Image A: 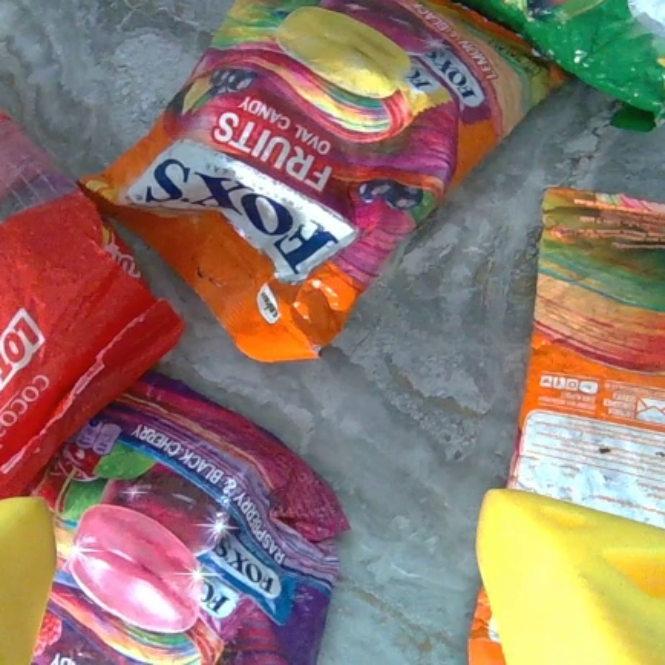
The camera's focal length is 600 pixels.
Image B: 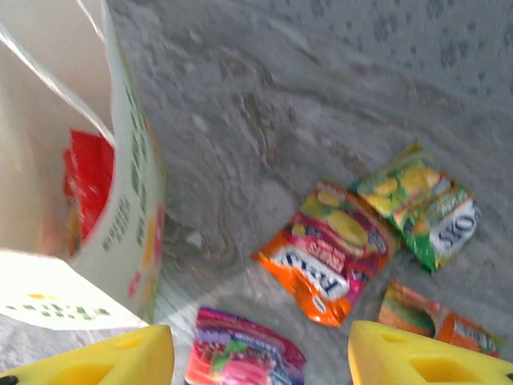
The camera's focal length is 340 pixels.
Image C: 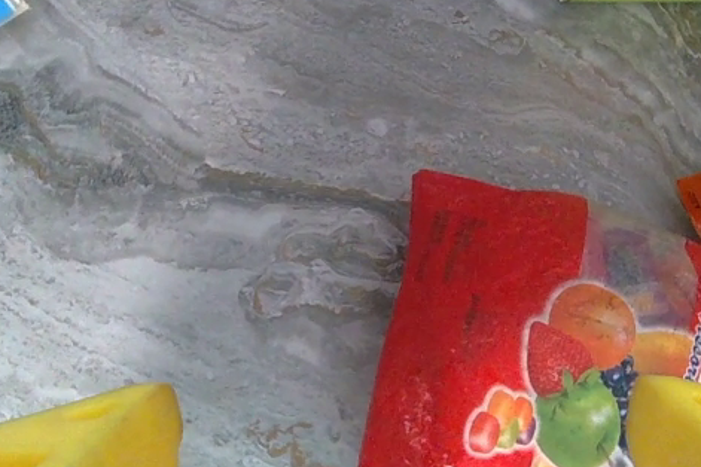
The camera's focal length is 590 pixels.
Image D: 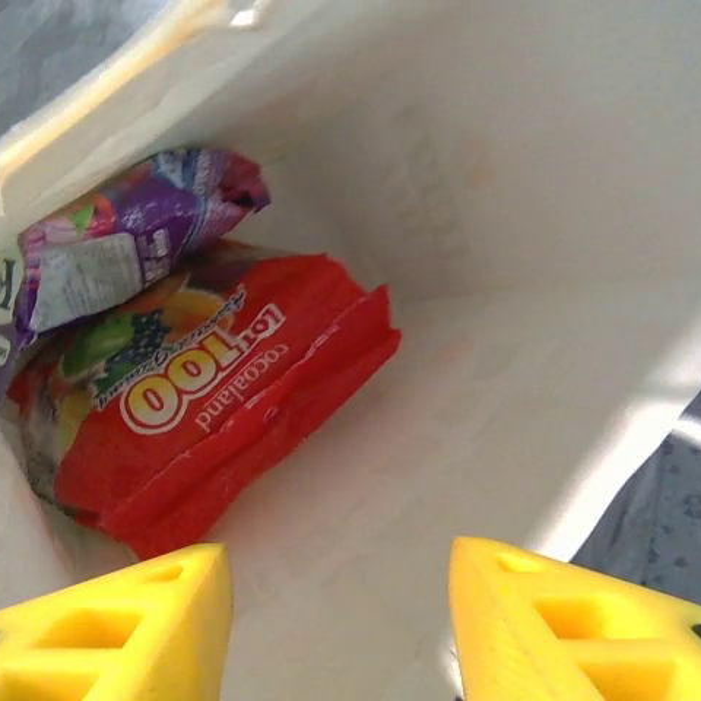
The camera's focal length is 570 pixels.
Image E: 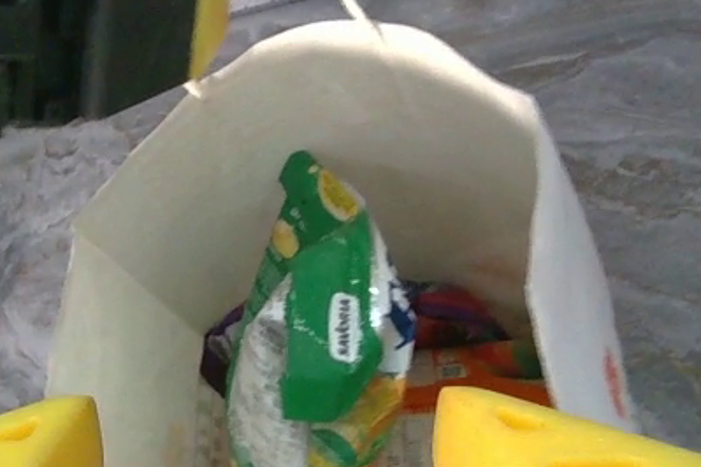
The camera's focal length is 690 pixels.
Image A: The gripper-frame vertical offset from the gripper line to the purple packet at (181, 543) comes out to 0.08 m down.
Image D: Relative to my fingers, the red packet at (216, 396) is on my left.
